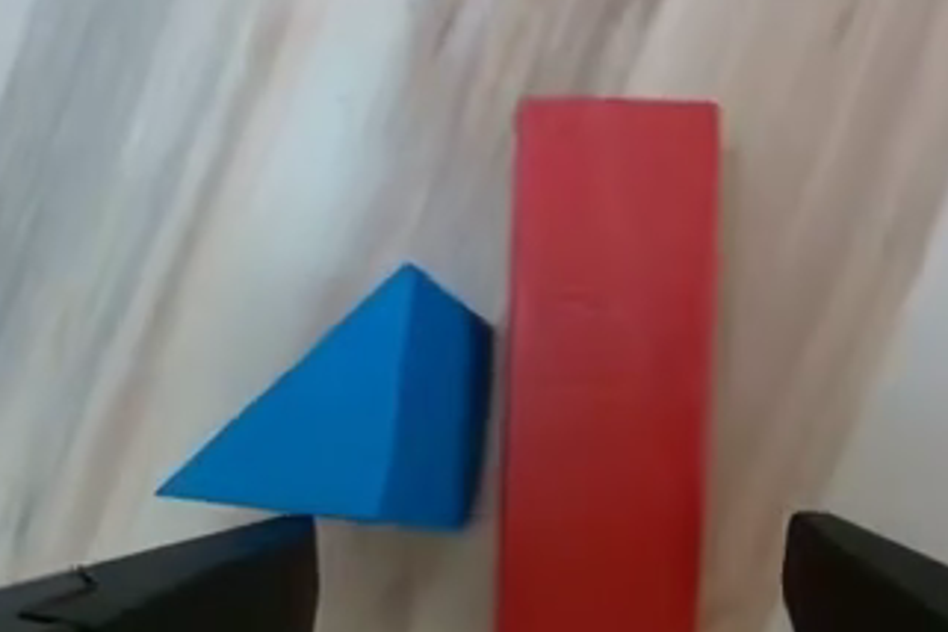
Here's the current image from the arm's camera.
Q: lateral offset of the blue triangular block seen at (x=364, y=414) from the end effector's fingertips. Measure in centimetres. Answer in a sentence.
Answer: To line the gripper up with the blue triangular block seen at (x=364, y=414), it needs to move 2.1 centimetres left.
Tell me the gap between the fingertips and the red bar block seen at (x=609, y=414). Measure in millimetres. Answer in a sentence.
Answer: The distance from the fingertips to the red bar block seen at (x=609, y=414) is 19 millimetres.
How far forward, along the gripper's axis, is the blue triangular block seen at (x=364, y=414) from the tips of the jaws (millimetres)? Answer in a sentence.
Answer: The approach depth from the fingertips to the blue triangular block seen at (x=364, y=414) is about 6 millimetres.
